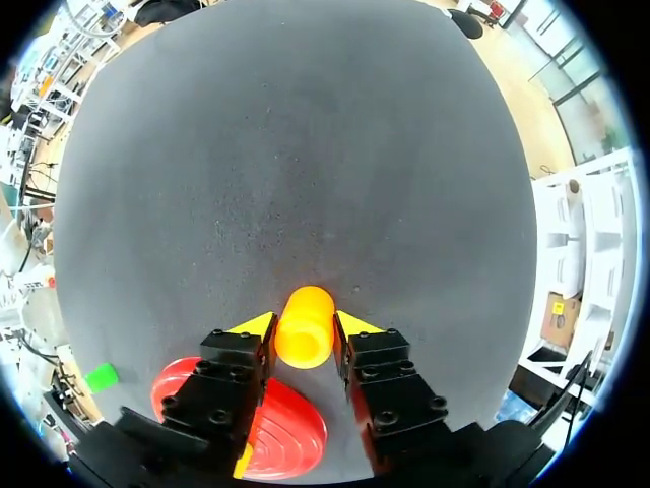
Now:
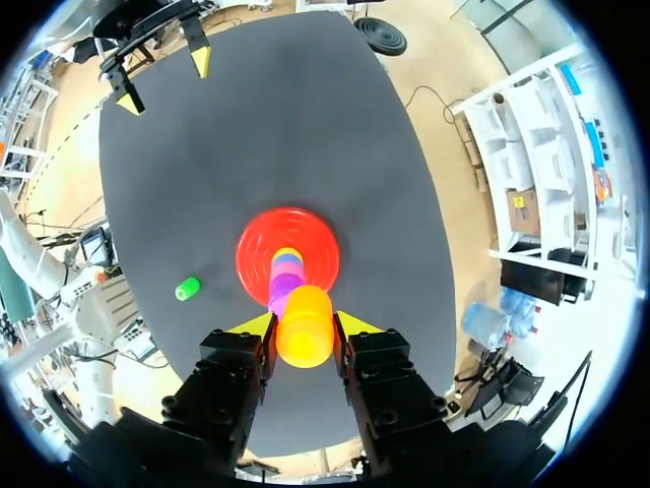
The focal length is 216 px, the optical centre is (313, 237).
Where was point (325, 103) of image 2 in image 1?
[409, 132]
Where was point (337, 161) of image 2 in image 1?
[396, 301]
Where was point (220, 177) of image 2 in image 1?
[141, 247]
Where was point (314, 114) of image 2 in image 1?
[376, 153]
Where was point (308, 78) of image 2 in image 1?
[379, 69]
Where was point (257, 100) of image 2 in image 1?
[253, 90]
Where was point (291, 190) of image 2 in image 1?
hidden
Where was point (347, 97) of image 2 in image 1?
[459, 135]
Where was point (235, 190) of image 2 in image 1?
[156, 286]
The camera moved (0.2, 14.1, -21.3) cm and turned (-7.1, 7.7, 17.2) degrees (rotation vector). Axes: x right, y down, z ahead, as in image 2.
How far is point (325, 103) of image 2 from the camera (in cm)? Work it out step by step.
Same point in image 1: (409, 132)
Lens distortion: too large to triangulate
Depth by eye ≈ 33.9 cm
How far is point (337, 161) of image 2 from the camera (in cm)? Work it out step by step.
Same point in image 1: (396, 301)
Lens distortion: too large to triangulate
Depth by eye ≈ 35.1 cm
